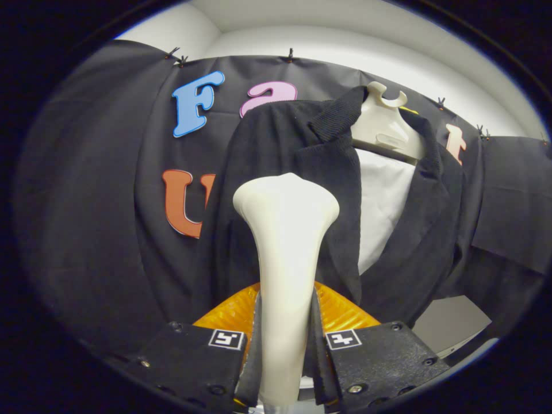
estimated depth of the black jacket near (284, 149): 20.0 centimetres
depth order the surface at (273, 119) vs the surface at (266, 275) - farther: the surface at (273, 119)
camera depth of the surface at (139, 179): 68.0 centimetres
